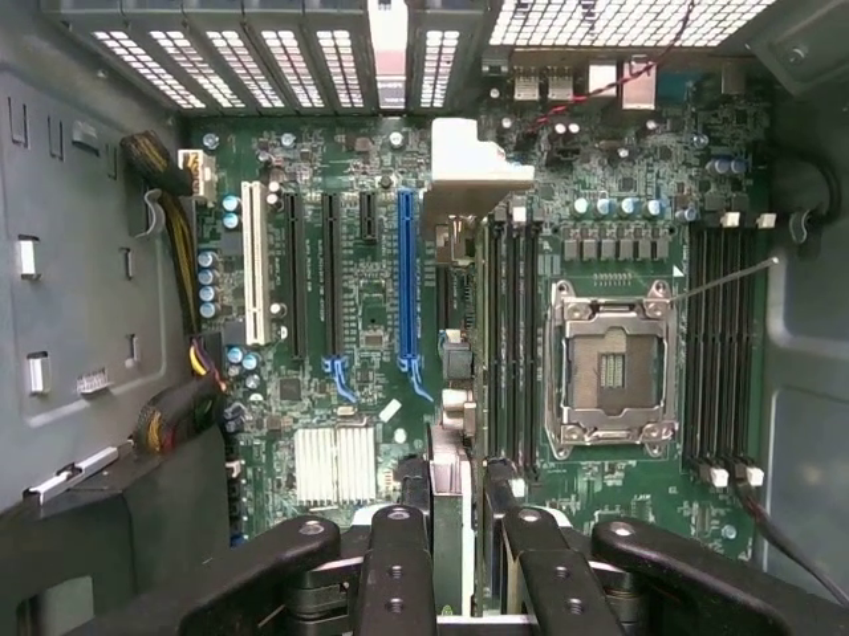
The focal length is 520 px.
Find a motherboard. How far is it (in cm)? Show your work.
Position in the image: (549, 312)
Edges: (218, 331), (762, 314)
Size in the image = √((762 − 218)² + (331 − 314)²) = 544 px
Real size ≈ 30.5 cm
Distance = focal length × real size / size in the image = 520 × 30.5 / 544 = 29.2 cm
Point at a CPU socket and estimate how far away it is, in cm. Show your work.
Position in the image: (608, 345)
Edges: (610, 299), (612, 445)
Size in the image = √((612 − 610)² + (445 − 299)²) = 146 px
Real size ≈ 8.3 cm
Distance = focal length × real size / size in the image = 520 × 8.3 / 146 = 29.6 cm
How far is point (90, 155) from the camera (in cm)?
20.1
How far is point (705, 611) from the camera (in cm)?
8.6
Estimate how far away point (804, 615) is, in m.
0.075
